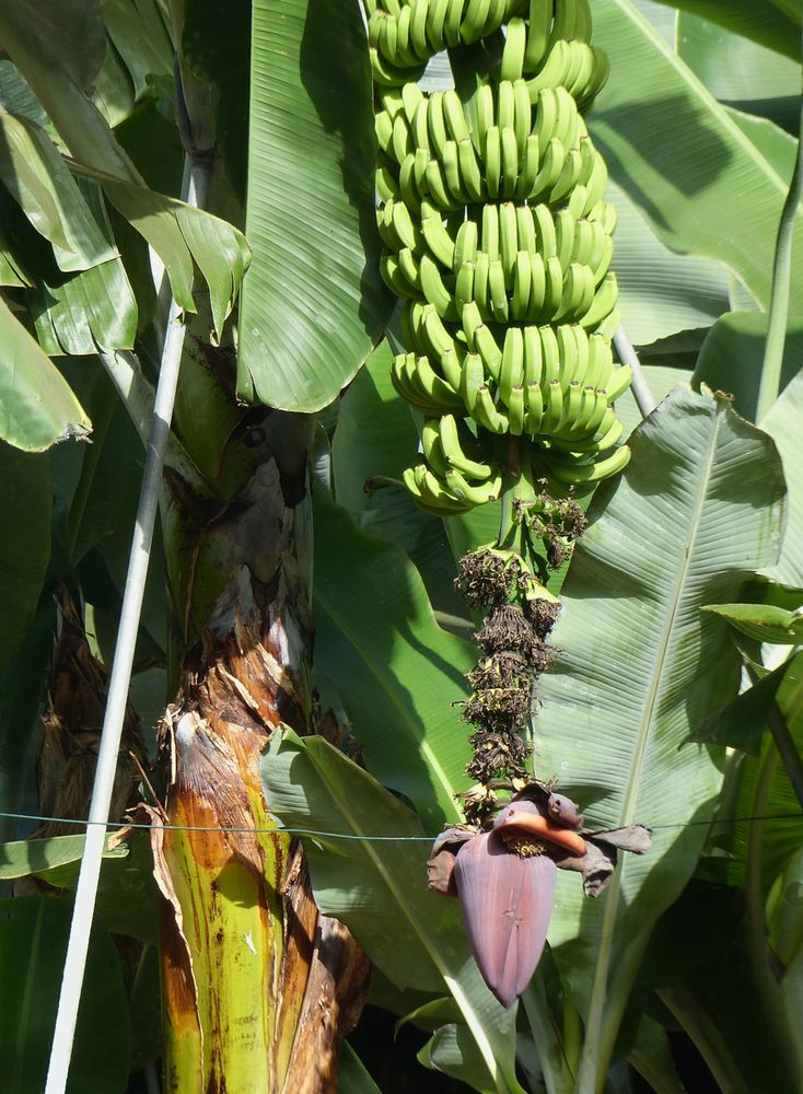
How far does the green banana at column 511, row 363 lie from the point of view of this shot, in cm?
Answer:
279.6 cm
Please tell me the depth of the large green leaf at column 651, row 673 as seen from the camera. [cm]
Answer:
318.1 cm
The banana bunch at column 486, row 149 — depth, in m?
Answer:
2.894 m
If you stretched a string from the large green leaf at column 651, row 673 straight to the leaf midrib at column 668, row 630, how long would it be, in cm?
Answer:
8.6 cm
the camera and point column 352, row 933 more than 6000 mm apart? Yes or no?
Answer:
no
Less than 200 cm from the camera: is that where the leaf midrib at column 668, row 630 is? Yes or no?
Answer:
no
